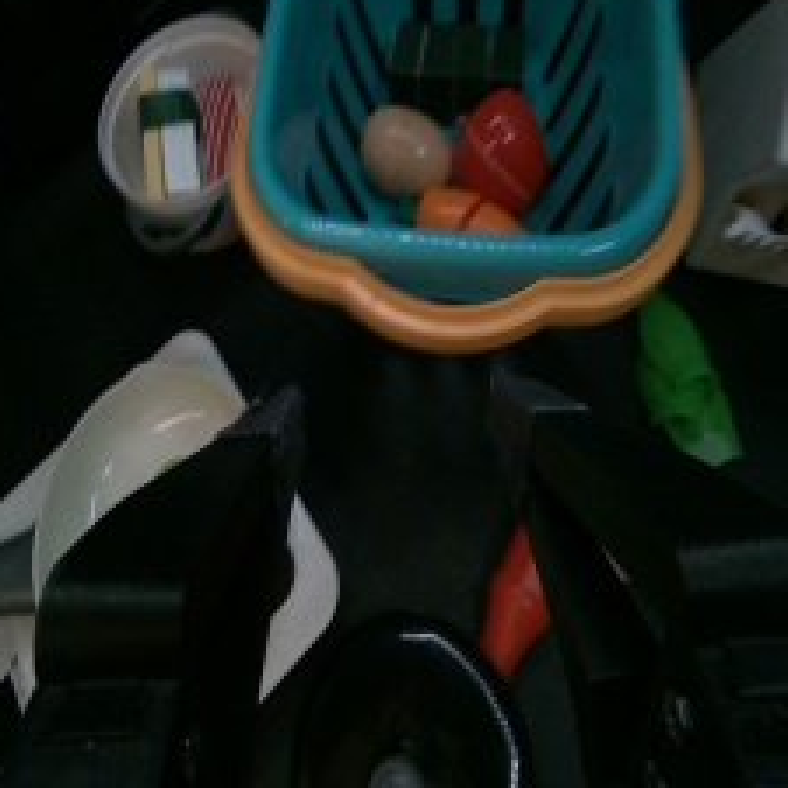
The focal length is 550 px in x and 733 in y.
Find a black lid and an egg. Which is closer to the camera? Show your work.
Black lid: pixel (408, 719), depth ≈ 24.0 cm
Egg: pixel (408, 145), depth ≈ 31.5 cm
Comparison: 24.0 < 31.5
Closer: black lid
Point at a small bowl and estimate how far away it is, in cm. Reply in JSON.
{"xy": [180, 120], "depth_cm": 33.6}
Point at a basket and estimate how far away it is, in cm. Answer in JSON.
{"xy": [306, 225], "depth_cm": 20.2}
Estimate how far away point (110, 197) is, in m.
0.383
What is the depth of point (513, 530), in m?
0.277
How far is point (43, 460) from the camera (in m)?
0.319
